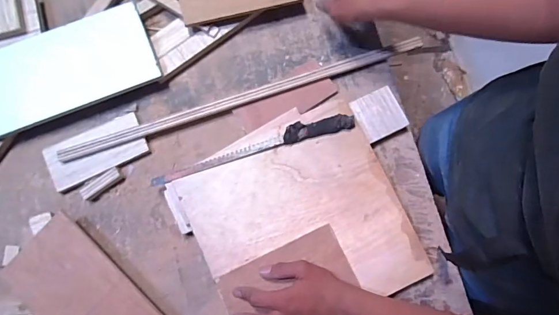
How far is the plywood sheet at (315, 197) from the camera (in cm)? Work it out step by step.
Opposite edges: (292, 109), (386, 296)
Actual size ≈ 31.6 cm
Size in the image = √((386 − 292)² + (296 − 109)²) = 209 px
Focal length ≈ 360 px
Depth = focal length × actual size ÷ size in the image = 360 × 31.6 ÷ 209 = 54.4 cm
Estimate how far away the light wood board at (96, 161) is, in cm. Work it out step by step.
Opposite edges: (51, 179), (145, 139)
Actual size ≈ 16.3 cm
Size in the image = √((145 − 51)² + (179 − 139)²) = 102 px
Depth = focal length × actual size ÷ size in the image = 360 × 16.3 ÷ 102 = 57.5 cm
